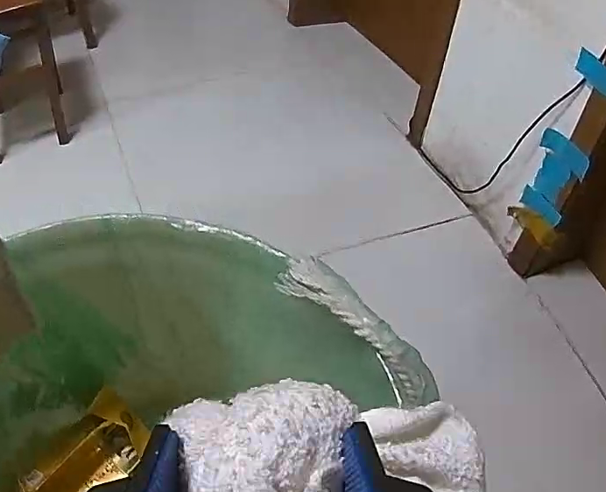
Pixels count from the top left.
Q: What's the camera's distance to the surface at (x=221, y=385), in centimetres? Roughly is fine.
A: Approximately 31 centimetres.
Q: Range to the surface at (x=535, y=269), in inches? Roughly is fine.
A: 50 inches or so.
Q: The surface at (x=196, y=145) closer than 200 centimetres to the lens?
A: yep
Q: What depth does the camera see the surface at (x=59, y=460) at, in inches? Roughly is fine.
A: 11 inches from the camera.
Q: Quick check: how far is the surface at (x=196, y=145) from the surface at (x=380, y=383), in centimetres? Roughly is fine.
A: Around 134 centimetres.
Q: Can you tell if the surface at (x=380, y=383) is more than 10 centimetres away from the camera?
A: yep
